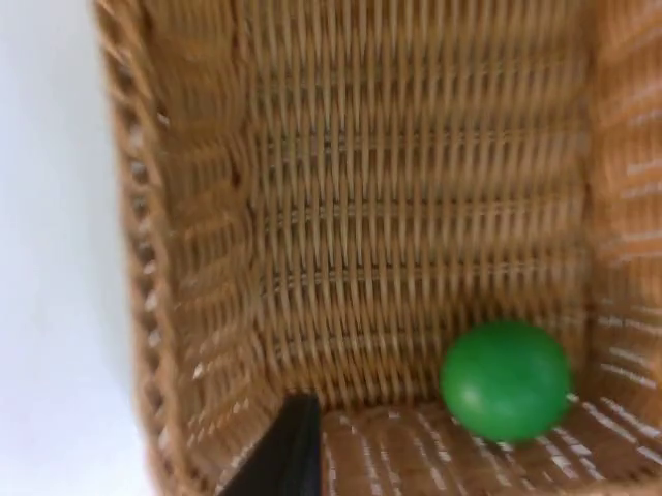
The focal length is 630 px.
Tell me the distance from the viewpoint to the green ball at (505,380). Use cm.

Maybe 20.5cm.

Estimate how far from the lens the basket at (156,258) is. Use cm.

It's about 19.7cm away.

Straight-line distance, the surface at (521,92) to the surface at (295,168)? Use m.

They're about 0.086m apart.

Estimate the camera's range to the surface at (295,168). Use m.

I'd say 0.234m.

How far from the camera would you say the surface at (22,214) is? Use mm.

The depth is 252mm.

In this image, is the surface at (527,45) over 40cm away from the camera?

no

